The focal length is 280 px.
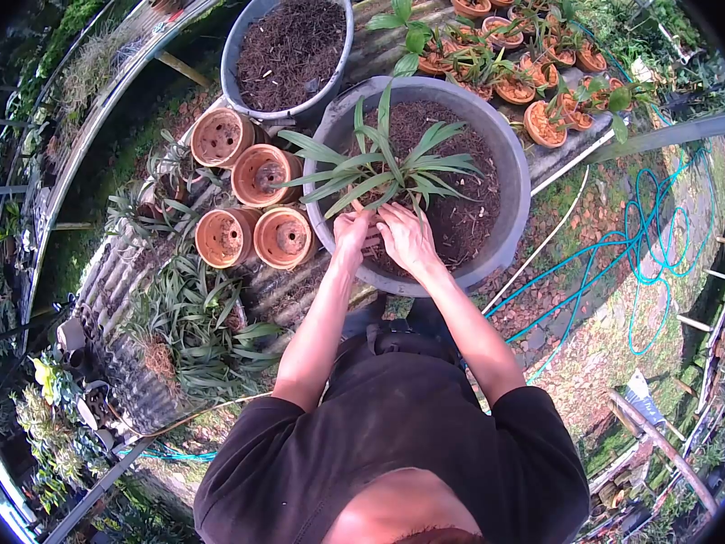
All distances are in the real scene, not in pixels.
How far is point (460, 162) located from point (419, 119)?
0.250 meters

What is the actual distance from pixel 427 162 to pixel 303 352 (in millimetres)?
393

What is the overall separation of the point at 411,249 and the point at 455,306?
124mm

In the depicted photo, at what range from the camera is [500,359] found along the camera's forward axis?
384 millimetres

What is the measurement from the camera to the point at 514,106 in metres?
0.700

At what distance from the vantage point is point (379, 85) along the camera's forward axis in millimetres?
563

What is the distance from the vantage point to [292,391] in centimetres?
40.2

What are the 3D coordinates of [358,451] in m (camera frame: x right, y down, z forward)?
(-0.003, 0.172, 0.228)

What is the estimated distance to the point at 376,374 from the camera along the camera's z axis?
372 millimetres

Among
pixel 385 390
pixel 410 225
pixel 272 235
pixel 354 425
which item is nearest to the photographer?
pixel 354 425

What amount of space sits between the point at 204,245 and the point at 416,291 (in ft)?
1.793

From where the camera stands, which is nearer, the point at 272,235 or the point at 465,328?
the point at 465,328

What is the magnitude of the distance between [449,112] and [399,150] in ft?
0.592

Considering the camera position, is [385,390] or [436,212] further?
[436,212]

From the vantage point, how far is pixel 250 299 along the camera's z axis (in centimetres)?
91.3

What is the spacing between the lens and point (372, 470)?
20.2 centimetres

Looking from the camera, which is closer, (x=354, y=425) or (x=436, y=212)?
(x=354, y=425)

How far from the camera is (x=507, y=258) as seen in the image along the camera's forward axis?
1.927 ft

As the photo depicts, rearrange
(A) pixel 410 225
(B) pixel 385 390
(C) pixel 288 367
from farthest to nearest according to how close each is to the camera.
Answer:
1. (A) pixel 410 225
2. (C) pixel 288 367
3. (B) pixel 385 390

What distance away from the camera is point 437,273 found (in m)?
0.471

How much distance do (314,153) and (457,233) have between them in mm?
390

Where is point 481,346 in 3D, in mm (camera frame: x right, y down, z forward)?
(190, 117, 405)

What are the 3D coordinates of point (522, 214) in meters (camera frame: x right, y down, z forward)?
(0.378, -0.138, 0.572)
